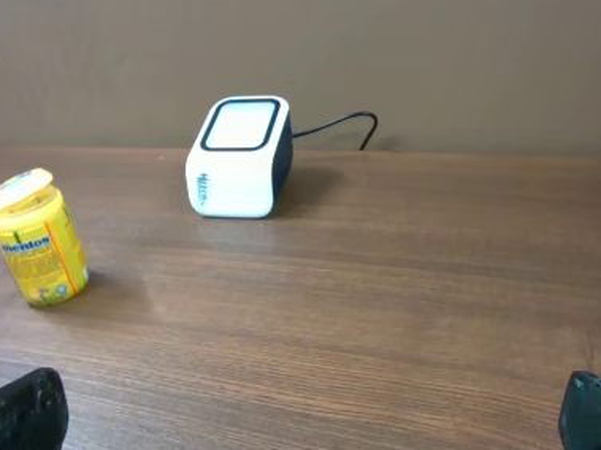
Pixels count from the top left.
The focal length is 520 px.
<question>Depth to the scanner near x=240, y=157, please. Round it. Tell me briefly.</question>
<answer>The scanner near x=240, y=157 sits 50 cm from the camera.</answer>
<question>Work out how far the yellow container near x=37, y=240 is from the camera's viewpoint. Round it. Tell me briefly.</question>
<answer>In this image, the depth of the yellow container near x=37, y=240 is roughly 39 cm.</answer>
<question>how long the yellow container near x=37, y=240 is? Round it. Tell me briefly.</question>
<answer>At full length, the yellow container near x=37, y=240 measures close to 10 cm.</answer>
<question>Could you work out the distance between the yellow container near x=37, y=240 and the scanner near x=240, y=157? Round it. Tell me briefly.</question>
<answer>The Euclidean distance from the yellow container near x=37, y=240 to the scanner near x=240, y=157 measures 19 cm.</answer>
